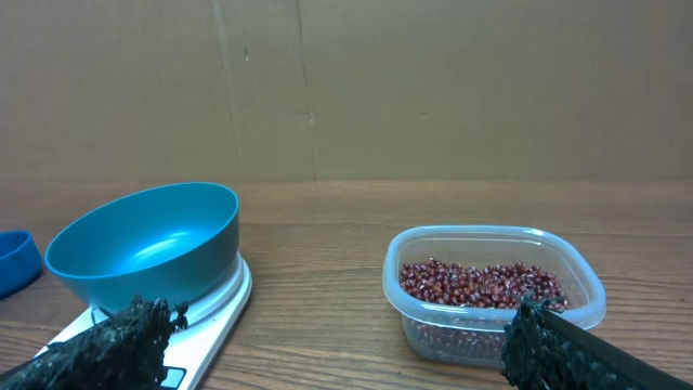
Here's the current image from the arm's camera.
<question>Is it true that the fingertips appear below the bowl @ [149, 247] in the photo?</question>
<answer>yes</answer>
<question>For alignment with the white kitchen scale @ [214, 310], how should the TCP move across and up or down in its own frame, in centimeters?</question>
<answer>left: 12.1 centimeters; down: 16.5 centimeters</answer>
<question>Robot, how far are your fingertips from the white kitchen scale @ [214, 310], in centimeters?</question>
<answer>about 27.2 centimeters</answer>
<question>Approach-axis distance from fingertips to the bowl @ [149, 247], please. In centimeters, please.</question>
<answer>about 26.0 centimeters</answer>
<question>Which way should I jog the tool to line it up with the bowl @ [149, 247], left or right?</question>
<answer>left</answer>
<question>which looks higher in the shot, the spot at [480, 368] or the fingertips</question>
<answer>the fingertips</answer>
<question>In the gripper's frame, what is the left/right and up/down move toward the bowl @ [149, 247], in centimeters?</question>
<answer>left: 22.0 centimeters; down: 14.9 centimeters</answer>
